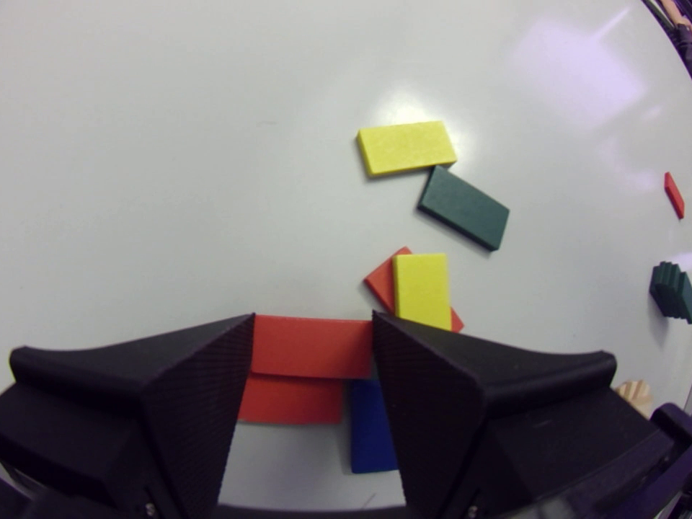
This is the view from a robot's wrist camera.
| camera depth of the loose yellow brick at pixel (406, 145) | 13.2 cm |
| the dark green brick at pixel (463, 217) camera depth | 13.2 cm |
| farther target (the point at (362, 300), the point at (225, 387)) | The point at (362, 300) |
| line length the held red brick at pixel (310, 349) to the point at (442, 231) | 7.5 cm |
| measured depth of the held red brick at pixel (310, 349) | 13.6 cm |
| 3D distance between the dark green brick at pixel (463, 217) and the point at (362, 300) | 5.5 cm |
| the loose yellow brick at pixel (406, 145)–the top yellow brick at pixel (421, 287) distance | 6.0 cm |
